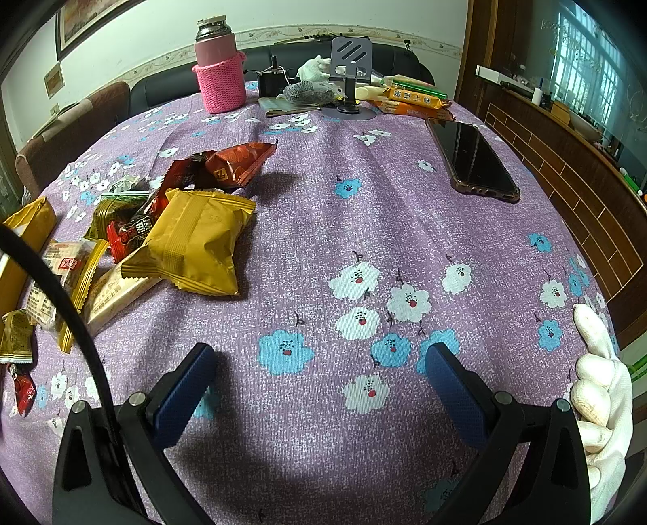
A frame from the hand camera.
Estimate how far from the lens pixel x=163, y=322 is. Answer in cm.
Around 11.8 centimeters

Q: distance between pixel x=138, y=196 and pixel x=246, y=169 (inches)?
Around 4.1 inches

